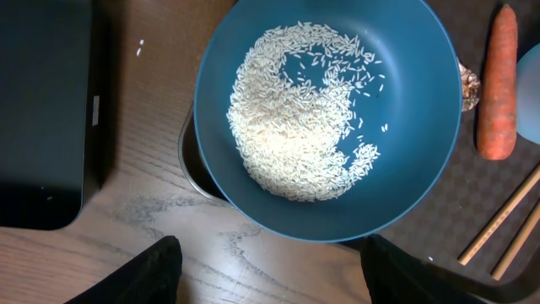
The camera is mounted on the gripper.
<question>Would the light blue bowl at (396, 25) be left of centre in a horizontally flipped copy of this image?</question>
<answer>yes</answer>
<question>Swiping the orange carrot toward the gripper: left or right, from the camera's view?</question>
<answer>left</answer>
